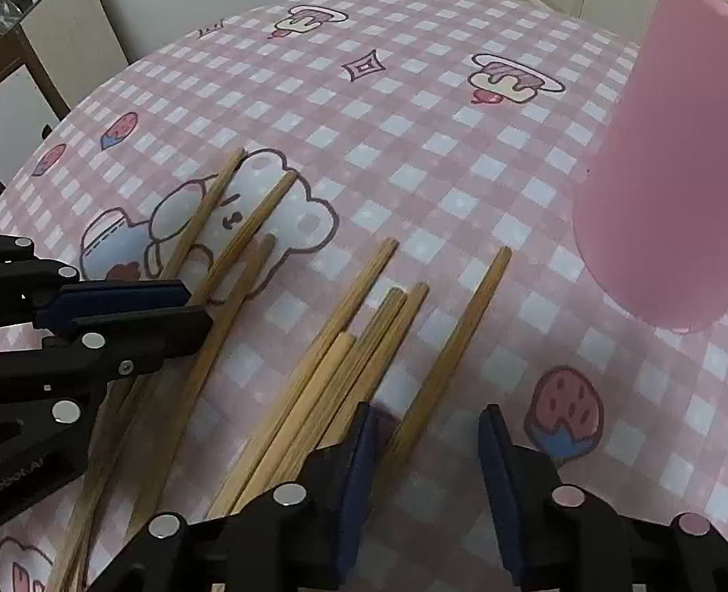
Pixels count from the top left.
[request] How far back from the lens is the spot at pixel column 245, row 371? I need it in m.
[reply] Close to 0.136 m.
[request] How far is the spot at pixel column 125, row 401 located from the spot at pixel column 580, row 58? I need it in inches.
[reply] Somewhere around 11.3 in.
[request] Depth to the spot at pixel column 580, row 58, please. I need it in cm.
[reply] 20.1 cm from the camera.
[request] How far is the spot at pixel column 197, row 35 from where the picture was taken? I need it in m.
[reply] Depth: 0.260 m.
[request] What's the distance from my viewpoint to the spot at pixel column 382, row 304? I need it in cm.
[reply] Roughly 14.1 cm.
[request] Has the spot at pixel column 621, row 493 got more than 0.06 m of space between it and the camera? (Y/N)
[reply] Y.
